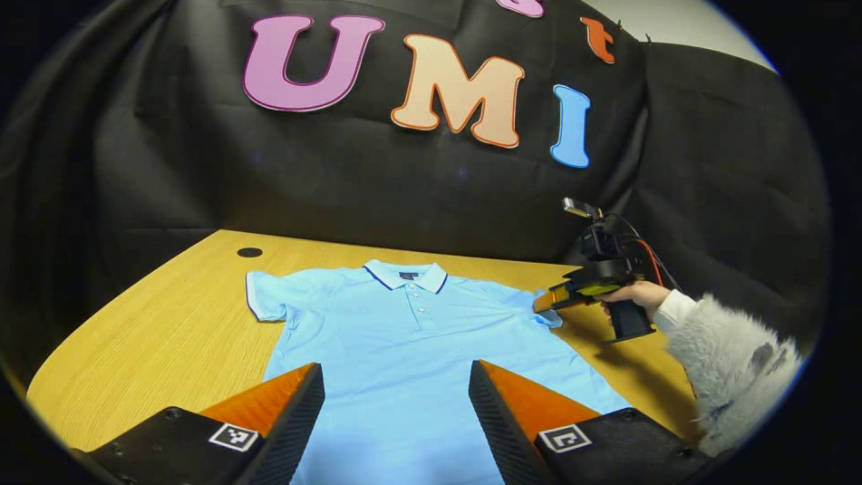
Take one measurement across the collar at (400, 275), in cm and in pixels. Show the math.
Real size: about 13.3 cm
Endpoints: (372, 274), (446, 279)
Size in pixels = sqrt((446 - 372)^2 + (279 - 274)^2) = 74 px
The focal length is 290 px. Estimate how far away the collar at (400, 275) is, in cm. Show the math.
Depth = focal length * real size / size in pixels = 290 * 13.3 / 74 = 52.1 cm
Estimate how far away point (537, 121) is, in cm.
61.2
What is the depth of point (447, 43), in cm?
50.9
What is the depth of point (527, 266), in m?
0.710
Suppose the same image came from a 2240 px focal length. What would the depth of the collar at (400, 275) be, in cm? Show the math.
Depth = focal length * real size / size in pixels = 2240 * 13.3 / 74 = 402.6 cm
